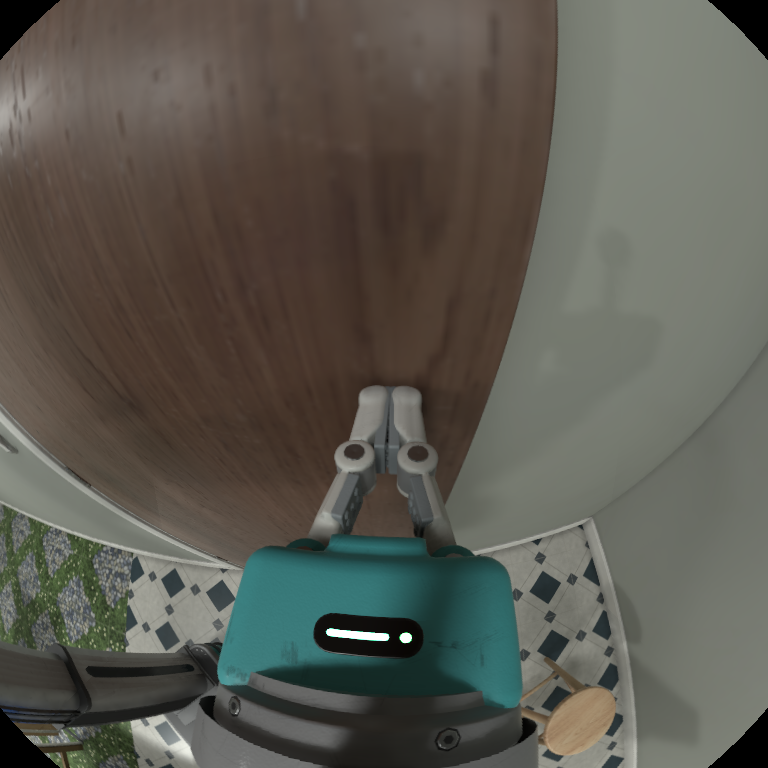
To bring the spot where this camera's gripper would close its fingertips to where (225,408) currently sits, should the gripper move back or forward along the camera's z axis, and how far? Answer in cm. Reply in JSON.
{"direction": "forward", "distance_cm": 2.6}

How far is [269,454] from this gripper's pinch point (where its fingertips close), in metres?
0.102

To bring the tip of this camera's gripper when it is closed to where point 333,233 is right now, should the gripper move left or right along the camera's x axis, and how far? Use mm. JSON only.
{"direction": "left", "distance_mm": 17}

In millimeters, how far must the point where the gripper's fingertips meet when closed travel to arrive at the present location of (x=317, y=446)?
66

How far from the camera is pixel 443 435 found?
0.150m

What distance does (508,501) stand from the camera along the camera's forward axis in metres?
0.658

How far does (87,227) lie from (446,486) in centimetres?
24.7

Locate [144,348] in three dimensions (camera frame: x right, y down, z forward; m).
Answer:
(-0.117, -0.017, 0.115)

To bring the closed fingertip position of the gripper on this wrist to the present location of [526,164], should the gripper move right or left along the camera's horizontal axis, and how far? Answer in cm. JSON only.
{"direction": "right", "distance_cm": 3.4}

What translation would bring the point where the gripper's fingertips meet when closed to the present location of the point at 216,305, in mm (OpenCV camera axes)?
(-64, -42, -22)

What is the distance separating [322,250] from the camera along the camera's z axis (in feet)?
0.268

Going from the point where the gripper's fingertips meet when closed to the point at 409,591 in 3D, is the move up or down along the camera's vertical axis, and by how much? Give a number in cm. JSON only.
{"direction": "down", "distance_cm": 2.5}

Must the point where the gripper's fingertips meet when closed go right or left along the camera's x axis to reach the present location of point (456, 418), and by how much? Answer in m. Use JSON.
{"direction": "right", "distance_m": 0.032}

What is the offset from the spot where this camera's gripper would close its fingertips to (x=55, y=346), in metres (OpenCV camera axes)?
(-0.223, -0.038, -0.004)

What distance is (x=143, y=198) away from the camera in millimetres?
63

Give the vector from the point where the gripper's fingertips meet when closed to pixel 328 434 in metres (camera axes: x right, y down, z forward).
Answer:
(-0.032, 0.013, 0.037)

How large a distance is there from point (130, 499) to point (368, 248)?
68.0cm

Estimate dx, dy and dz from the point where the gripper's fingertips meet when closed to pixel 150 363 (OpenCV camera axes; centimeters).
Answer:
(-12.2, -2.4, 0.3)

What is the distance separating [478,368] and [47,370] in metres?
0.312

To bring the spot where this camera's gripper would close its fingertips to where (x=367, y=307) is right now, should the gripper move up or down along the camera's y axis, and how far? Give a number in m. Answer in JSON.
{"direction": "up", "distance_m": 0.038}
